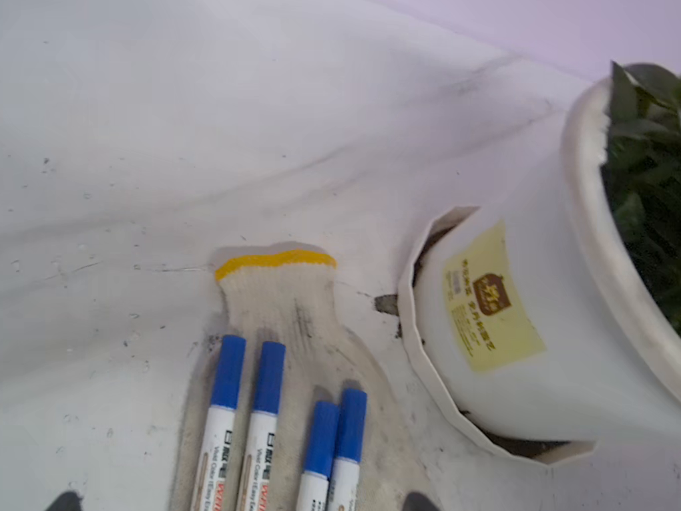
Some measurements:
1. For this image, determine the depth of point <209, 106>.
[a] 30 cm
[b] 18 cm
[a] 30 cm
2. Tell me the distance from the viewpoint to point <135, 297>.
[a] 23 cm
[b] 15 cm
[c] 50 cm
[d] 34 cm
[a] 23 cm
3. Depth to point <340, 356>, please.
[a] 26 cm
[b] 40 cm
[a] 26 cm
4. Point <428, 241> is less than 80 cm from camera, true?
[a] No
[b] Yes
[b] Yes
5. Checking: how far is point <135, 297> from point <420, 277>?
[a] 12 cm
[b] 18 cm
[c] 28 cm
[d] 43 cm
[b] 18 cm
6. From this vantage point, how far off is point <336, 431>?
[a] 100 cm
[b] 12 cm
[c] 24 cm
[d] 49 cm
[c] 24 cm
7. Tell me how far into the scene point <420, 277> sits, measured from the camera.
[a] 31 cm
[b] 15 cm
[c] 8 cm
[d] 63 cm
[a] 31 cm
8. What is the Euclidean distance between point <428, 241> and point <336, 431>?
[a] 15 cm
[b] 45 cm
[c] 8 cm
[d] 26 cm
[a] 15 cm
